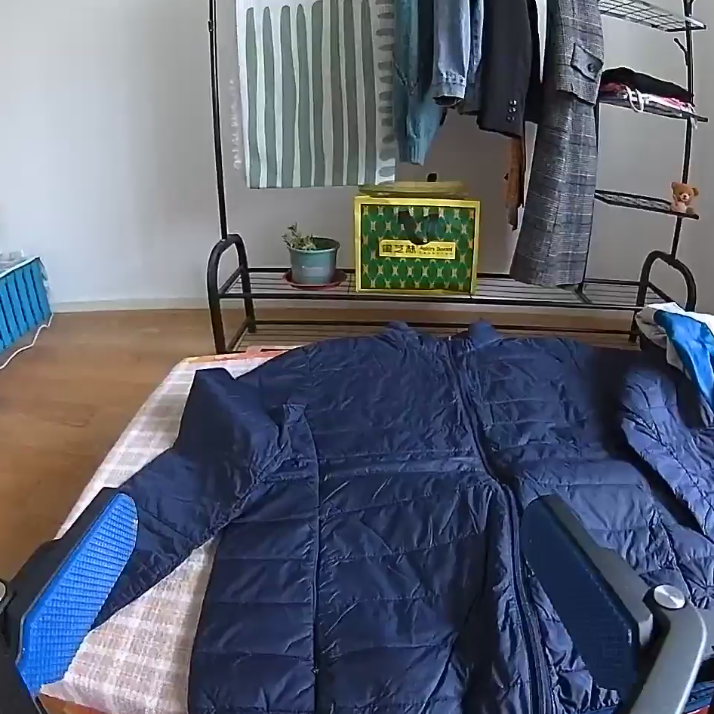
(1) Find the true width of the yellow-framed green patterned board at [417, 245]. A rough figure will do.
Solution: approximately 36 centimetres
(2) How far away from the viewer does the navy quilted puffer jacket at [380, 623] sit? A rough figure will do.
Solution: approximately 37 centimetres
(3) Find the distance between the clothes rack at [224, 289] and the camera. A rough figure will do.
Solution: approximately 148 centimetres
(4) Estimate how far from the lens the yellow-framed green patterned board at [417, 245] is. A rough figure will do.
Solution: approximately 128 centimetres
